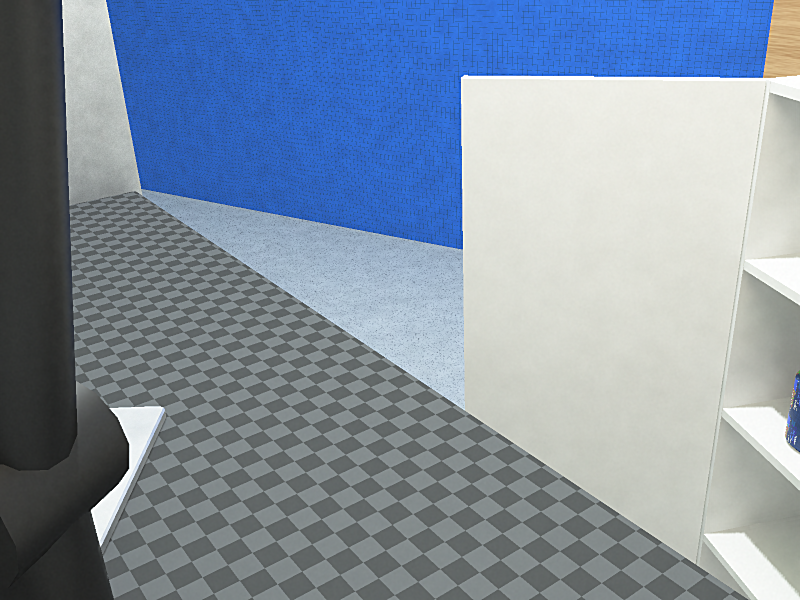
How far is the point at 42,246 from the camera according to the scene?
1.182ft

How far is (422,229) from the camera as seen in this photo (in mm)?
3519

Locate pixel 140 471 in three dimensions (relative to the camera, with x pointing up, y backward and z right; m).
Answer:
(-0.158, -0.752, -0.239)

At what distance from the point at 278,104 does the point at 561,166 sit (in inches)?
111.97

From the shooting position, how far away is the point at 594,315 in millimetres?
1111

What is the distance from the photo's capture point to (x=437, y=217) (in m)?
3.45

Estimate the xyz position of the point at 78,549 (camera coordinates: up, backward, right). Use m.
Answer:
(-0.139, -0.455, -0.179)

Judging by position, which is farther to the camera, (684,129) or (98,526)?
(684,129)

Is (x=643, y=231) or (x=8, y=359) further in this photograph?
(x=643, y=231)

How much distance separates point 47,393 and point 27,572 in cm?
11.2

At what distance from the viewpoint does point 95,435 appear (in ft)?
1.47

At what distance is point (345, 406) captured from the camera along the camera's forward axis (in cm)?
84.2

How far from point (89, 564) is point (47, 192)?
229 mm

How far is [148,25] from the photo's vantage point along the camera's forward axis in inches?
154.92

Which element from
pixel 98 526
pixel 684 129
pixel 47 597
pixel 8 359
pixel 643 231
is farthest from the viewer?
pixel 643 231

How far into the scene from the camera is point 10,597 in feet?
1.46

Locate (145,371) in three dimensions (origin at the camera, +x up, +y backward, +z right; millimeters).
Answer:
(-81, -926, -289)

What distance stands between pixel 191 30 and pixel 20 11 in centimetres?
376.5

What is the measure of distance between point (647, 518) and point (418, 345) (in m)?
1.52

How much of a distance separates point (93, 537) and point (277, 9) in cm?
333.2

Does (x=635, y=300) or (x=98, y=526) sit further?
(x=635, y=300)

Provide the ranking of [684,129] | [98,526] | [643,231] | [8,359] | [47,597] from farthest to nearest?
[643,231] > [684,129] > [98,526] > [47,597] > [8,359]

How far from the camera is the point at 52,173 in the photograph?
35.0cm
